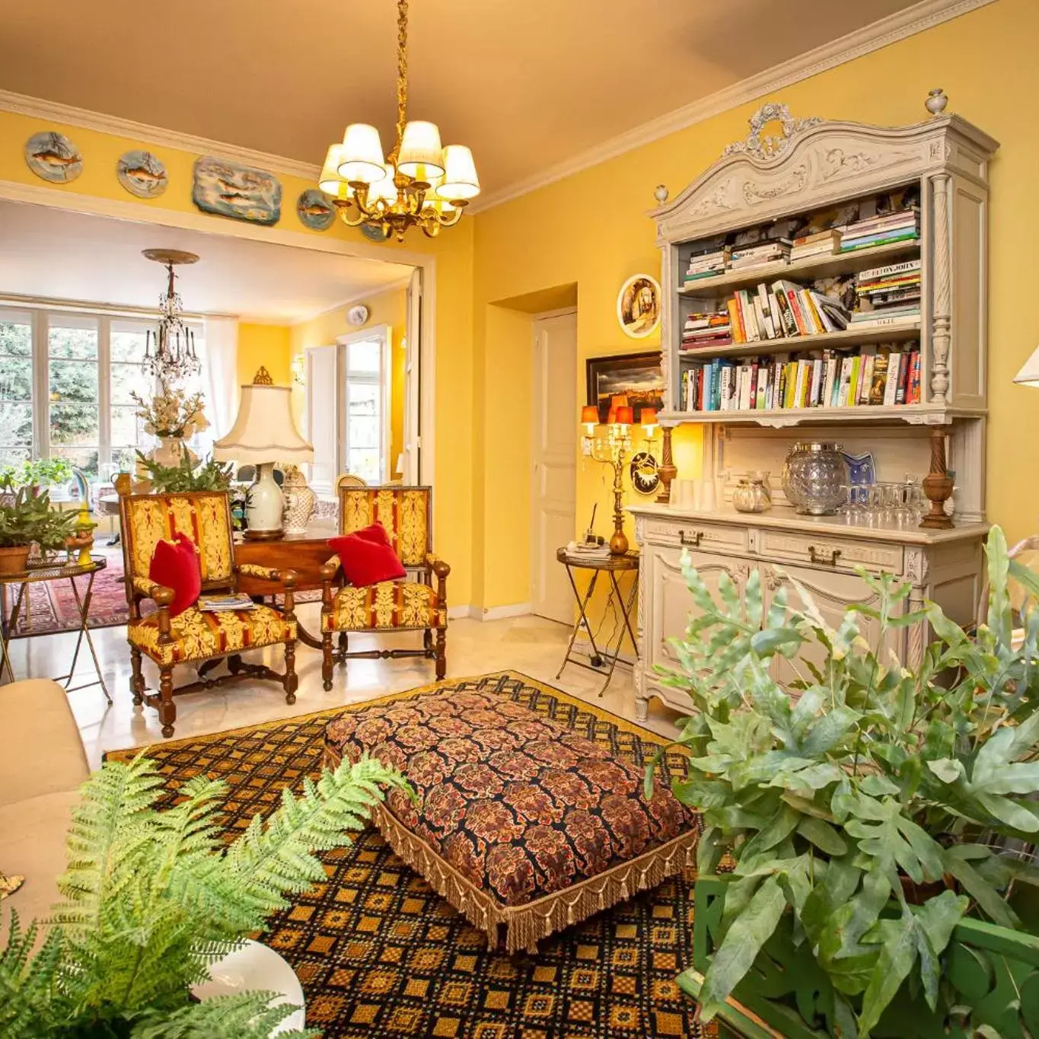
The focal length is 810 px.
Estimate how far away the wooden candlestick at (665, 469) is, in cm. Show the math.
Edge pixels: (671, 427), (665, 504)
Actual size ≈ 37.9 cm
Apparent size = √((671 − 665)² + (504 − 427)²) = 77 px
Distance = focal length × actual size ÷ apparent size = 810 × 37.9 ÷ 77 = 398.7 cm
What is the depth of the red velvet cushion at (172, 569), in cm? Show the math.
Edge pixels: (178, 533), (178, 615)
Actual size ≈ 38.1 cm
Apparent size = 615 − 533 = 82 px
Distance = focal length × actual size ÷ apparent size = 810 × 38.1 ÷ 82 = 376.4 cm
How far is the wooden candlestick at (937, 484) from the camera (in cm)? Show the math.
Edge pixels: (940, 426), (935, 529)
Actual size ≈ 37.3 cm
Apparent size = √((940 − 935)² + (529 − 426)²) = 103 px
Distance = focal length × actual size ÷ apparent size = 810 × 37.3 ÷ 103 = 293.3 cm
